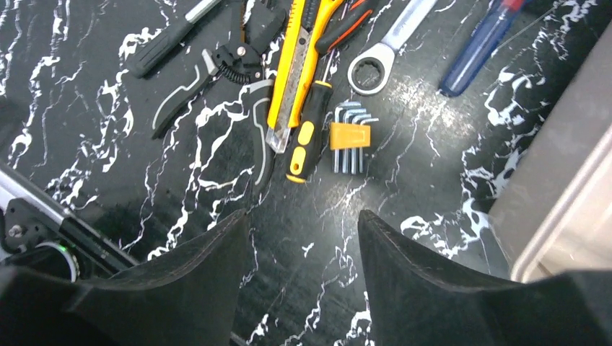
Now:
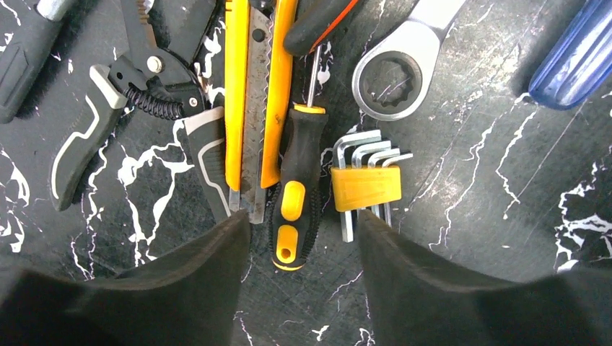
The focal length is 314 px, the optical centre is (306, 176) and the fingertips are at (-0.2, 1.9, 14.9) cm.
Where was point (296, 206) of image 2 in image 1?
[307, 135]
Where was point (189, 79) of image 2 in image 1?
[258, 61]
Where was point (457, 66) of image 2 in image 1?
[405, 70]
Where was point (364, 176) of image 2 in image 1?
[350, 127]
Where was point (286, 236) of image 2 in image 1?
[298, 155]
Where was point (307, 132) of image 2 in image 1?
[321, 94]
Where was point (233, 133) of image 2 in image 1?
[277, 92]
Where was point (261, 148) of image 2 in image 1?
[292, 103]
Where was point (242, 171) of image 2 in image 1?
[278, 117]
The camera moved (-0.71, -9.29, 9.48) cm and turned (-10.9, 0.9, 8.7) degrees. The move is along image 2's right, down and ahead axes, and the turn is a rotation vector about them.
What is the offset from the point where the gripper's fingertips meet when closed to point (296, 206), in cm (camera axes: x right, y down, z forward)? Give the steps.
Same point in image 1: (307, 135)
Lens distortion: small
With the camera's turn undone = (307, 135) rotated by (10.9, -0.9, -8.7) degrees = (291, 73)
Shift in y = 73 − 206 = -133 px
Pixels from centre = 73 − 176 = -103 px
Depth = (focal length × move down − pixels from centre × move ahead) ÷ shift = (314 × (-9.29) − (-103) × 9.48) ÷ (-133) = (-2917.06 − (-976.44)) ÷ (-133) = -1940.62 ÷ (-133) = 14.6 cm
Right of the camera = (x − centre x) × depth ÷ focal length = (296 − 306) × 14.6 ÷ 314 = -0.5 cm
Down from the camera = (y − centre y) × depth ÷ focal length = (206 − 176) × 14.6 ÷ 314 = 1.4 cm
Offset = (right, down, depth) − fingertips = (-0.5, 1.4, 14.6) − (-0.2, 1.9, 14.9) = (-0.3, -0.5, -0.3) cm
Between the fingers? yes
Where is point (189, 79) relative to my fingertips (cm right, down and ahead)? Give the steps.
Same point in image 1: (258, 61)
Lens distortion: small
With the camera's turn undone = (258, 61) rotated by (10.9, -0.9, -8.7) degrees = (225, -3)
Shift in y = -3 − 79 = -82 px
Pixels from centre = -3 − 176 = -179 px
Depth = (focal length × move down − pixels from centre × move ahead) ÷ shift = (314 × (-9.29) − (-179) × 9.48) ÷ (-82) = (-2917.06 − (-1696.92)) ÷ (-82) = -1220.14 ÷ (-82) = 14.9 cm
Right of the camera = (x − centre x) × depth ÷ focal length = (189 − 306) × 14.9 ÷ 314 = -5.6 cm
Down from the camera = (y − centre y) × depth ÷ focal length = (79 − 176) × 14.9 ÷ 314 = -4.6 cm
Offset = (right, down, depth) − fingertips = (-5.6, -4.6, 14.9) − (-0.2, 1.9, 14.9) = (-5.4, -6.5, 0.0) cm
Between the fingers? no
